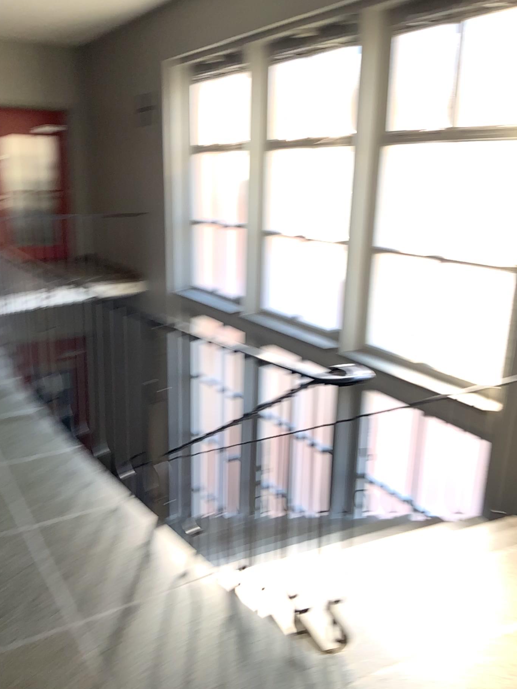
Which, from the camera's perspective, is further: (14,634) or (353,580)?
(353,580)

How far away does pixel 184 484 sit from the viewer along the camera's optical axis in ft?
8.02

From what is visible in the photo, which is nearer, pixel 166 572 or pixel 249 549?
pixel 166 572

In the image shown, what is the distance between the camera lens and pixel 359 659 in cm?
190

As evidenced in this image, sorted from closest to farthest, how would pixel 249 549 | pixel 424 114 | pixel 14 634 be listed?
pixel 14 634
pixel 249 549
pixel 424 114

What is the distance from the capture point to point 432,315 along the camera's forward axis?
452 cm

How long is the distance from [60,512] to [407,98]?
385cm

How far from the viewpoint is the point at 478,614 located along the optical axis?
2110 millimetres

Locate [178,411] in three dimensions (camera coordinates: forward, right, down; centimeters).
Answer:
(237, -31, 26)

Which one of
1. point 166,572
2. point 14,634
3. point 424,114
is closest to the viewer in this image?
point 14,634

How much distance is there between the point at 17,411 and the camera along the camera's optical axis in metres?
3.79

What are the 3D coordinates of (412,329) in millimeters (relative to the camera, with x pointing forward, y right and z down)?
(4669, 1196, -117)

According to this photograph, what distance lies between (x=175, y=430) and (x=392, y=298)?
285 cm

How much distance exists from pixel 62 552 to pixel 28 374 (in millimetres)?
1610

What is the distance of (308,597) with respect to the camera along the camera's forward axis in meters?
2.21

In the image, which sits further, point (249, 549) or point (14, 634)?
point (249, 549)

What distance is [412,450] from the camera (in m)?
4.79

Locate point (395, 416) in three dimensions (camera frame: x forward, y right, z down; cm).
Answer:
(484, 110, 58)

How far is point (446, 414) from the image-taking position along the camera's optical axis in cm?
446

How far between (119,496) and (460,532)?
1.68 meters

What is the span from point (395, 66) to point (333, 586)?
3.94m

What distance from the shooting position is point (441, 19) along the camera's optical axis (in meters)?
4.18

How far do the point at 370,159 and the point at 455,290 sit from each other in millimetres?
1235
